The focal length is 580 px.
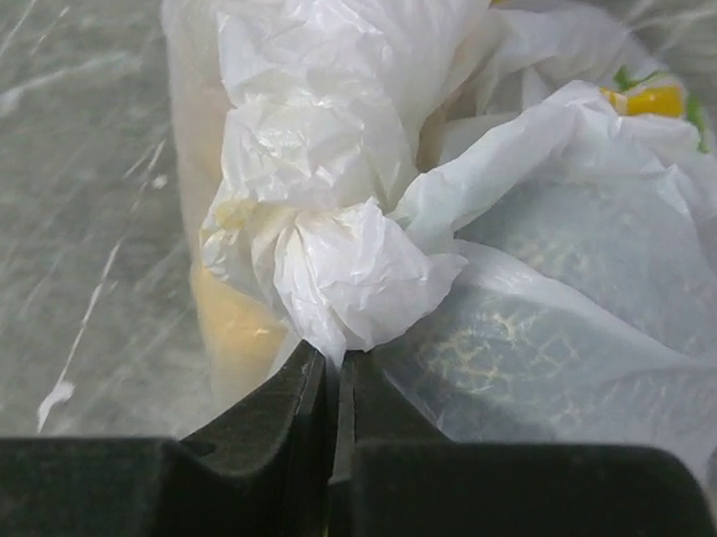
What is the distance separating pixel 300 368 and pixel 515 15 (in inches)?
5.13

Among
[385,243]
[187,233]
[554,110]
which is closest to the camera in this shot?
[385,243]

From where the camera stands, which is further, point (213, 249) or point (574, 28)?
point (574, 28)

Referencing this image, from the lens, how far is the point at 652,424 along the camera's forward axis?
13.6cm

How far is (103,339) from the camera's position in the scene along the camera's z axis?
1.021 feet

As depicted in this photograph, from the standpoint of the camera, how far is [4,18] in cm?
35.2

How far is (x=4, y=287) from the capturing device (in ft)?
1.095

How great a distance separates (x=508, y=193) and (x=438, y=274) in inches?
1.31

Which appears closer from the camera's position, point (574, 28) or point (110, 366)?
point (574, 28)

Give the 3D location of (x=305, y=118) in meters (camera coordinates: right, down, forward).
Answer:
(-0.011, -0.032, 0.124)

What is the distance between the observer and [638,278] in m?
0.136

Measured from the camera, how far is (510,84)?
0.180 m

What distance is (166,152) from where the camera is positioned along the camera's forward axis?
0.310 metres

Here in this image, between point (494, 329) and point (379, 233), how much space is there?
3.5 cm

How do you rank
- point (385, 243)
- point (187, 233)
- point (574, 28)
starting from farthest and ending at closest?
point (187, 233) → point (574, 28) → point (385, 243)

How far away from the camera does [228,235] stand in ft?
0.425

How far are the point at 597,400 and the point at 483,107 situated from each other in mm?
88

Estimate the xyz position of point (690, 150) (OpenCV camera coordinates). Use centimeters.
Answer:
(8.6, -3.1, 14.9)

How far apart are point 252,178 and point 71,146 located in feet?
0.834

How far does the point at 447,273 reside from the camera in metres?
0.120

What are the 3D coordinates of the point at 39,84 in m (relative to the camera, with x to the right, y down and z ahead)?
(-0.188, -0.108, 0.340)

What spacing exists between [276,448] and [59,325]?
292mm
